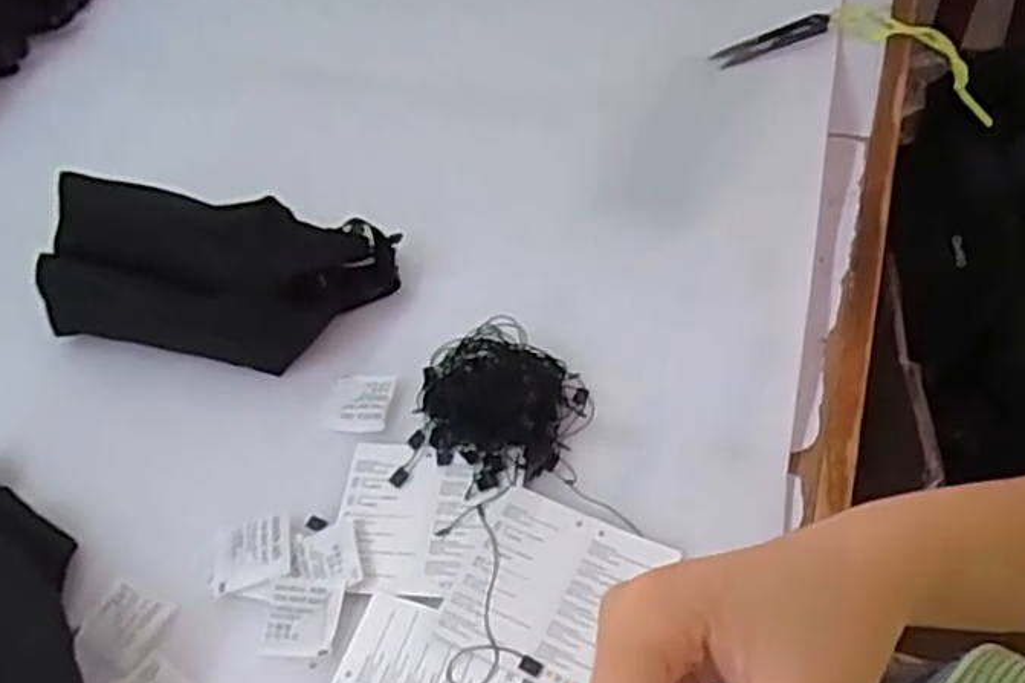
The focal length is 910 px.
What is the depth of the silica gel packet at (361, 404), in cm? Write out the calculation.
Edge pixels: (328, 401), (392, 401)
Physical span ≈ 3.7 cm
Span in pixels = 392 - 328 = 64 px
Depth = focal length × physical span / span in pixels = 910 × 3.7 / 64 = 52.6 cm
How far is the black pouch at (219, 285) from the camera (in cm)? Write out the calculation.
Edge pixels: (56, 223), (400, 285)
Physical span ≈ 21.2 cm
Span in pixels = √((400 - 56)² + (285 - 223)²) = 350 px
Depth = focal length × physical span / span in pixels = 910 × 21.2 / 350 = 55.1 cm
